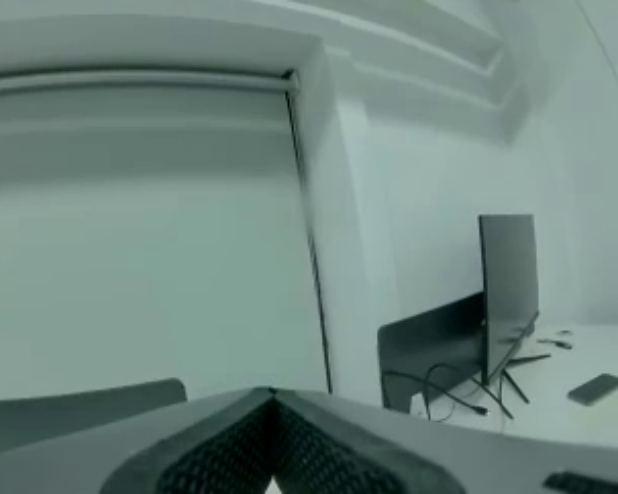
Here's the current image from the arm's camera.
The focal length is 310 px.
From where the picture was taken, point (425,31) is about 1054 millimetres away.
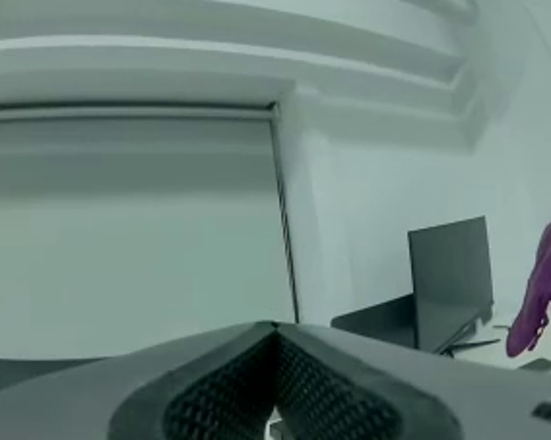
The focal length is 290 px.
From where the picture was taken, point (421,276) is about 721 millimetres away.
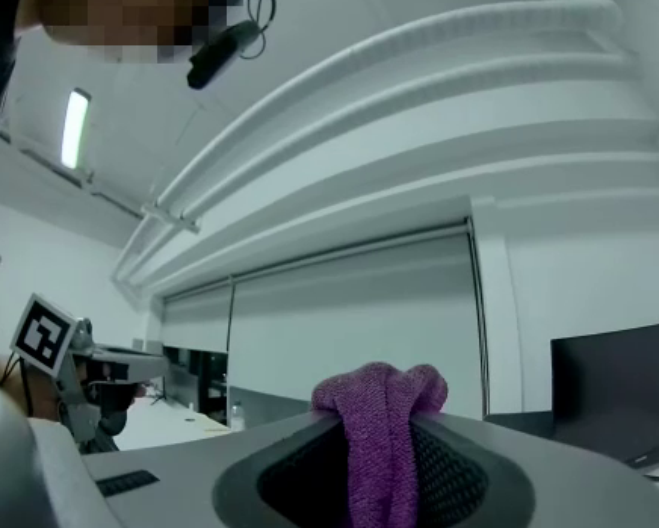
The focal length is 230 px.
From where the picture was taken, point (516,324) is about 548 millimetres away.
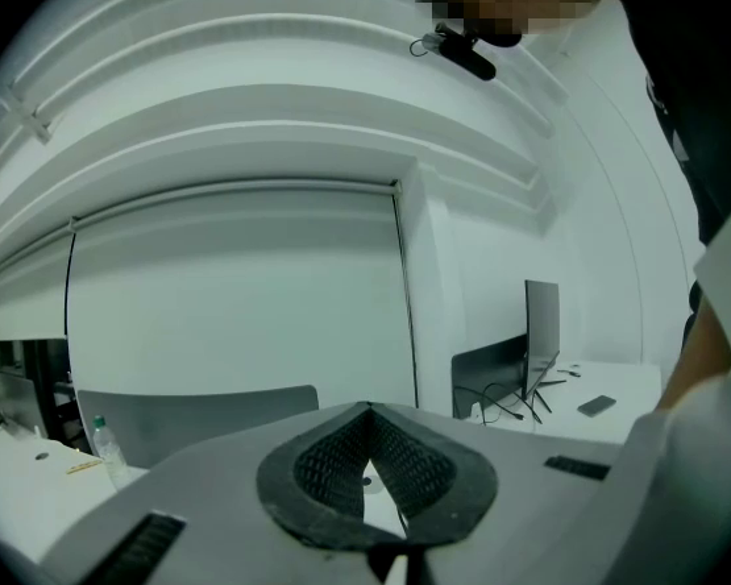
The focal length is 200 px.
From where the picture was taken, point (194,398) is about 358 millimetres away.
